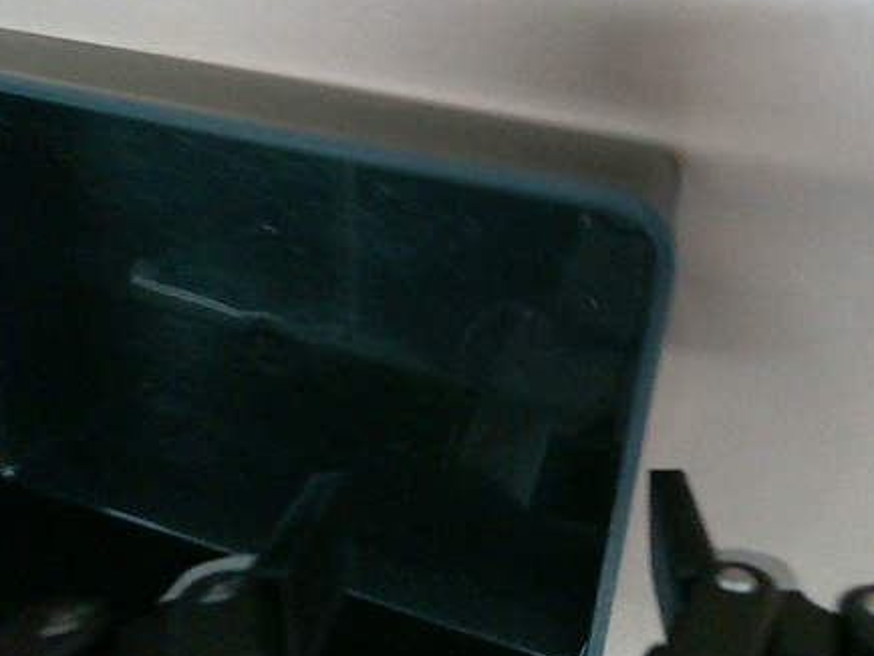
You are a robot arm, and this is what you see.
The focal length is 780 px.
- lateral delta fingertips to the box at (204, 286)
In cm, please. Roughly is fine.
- 13cm to the left
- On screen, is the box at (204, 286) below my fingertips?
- no
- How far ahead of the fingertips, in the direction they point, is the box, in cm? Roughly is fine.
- about 16cm
